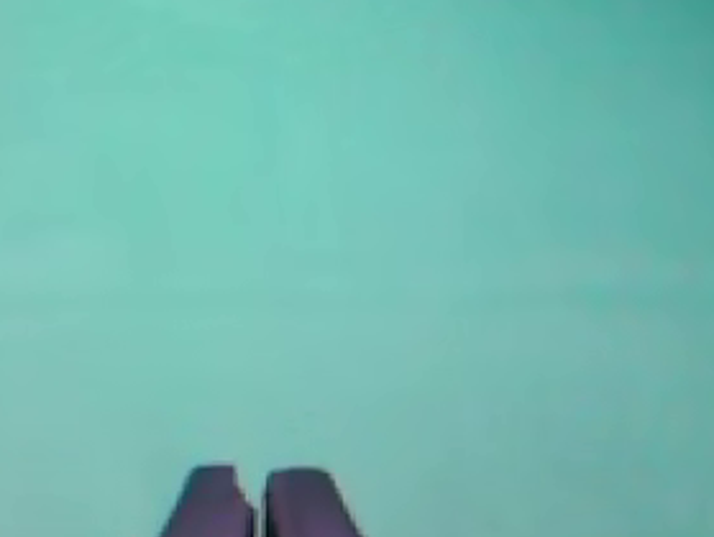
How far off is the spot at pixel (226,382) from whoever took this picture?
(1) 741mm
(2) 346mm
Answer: 2
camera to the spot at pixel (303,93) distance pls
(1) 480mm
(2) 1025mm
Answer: 1
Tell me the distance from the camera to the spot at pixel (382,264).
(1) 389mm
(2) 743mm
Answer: 1
